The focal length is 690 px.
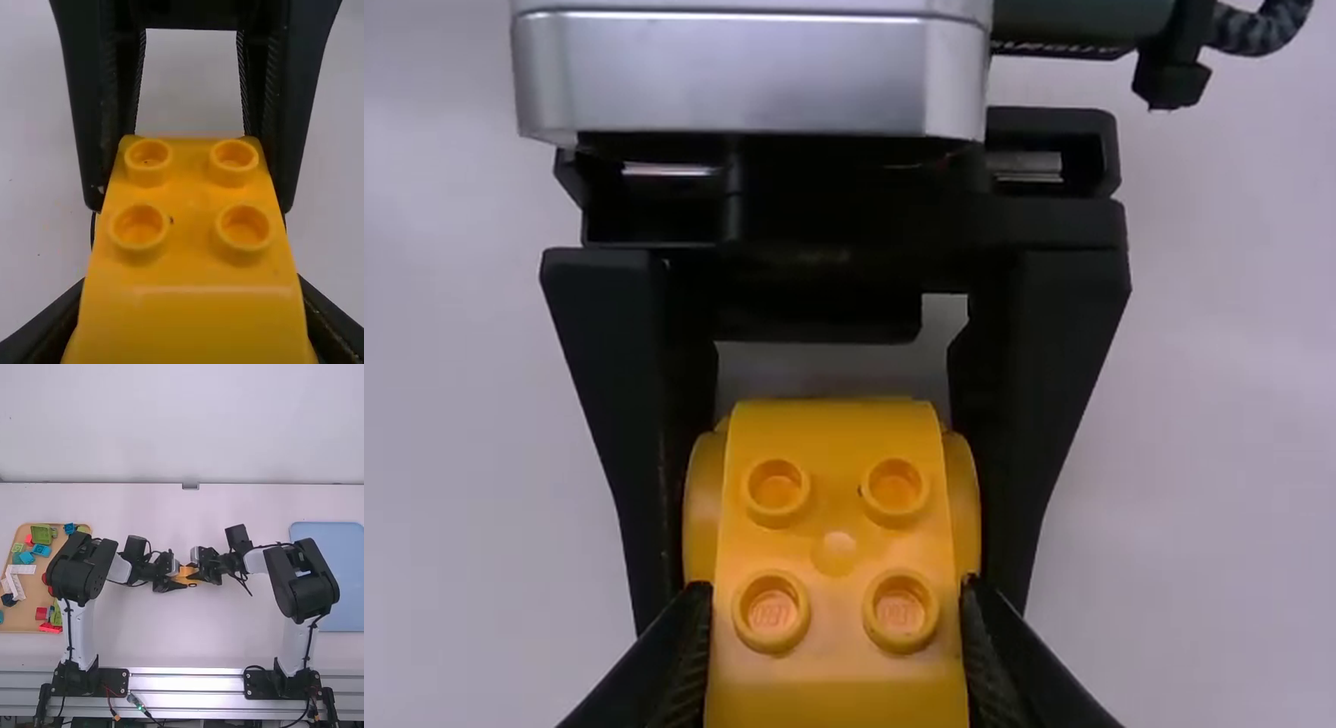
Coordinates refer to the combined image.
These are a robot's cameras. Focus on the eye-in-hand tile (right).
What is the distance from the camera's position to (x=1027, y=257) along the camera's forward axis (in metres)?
0.106

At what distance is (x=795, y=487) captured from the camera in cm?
9.7

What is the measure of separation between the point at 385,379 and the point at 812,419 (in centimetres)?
13.6

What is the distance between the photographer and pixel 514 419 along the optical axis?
0.169 meters

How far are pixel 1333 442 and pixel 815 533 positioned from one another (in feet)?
0.479

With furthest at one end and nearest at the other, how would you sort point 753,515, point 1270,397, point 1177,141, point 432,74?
point 432,74
point 1177,141
point 1270,397
point 753,515

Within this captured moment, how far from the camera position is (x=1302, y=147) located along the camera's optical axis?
24.1 centimetres

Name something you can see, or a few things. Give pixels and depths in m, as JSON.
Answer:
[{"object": "round studs", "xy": [773, 610], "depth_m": 0.087}]

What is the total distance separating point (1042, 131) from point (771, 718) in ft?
0.330

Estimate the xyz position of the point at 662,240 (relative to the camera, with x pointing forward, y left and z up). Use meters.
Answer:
(0.111, 0.031, 0.020)

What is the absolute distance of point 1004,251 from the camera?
0.108 metres

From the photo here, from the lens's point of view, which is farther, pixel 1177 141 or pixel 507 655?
pixel 1177 141

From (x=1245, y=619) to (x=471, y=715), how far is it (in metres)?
0.158

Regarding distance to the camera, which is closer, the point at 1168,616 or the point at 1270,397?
the point at 1168,616

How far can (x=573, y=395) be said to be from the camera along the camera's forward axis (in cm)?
17.4

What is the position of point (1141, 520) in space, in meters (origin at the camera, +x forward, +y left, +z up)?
(0.156, -0.067, -0.036)

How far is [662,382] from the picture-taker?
0.109 m

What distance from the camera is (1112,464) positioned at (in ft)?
0.541
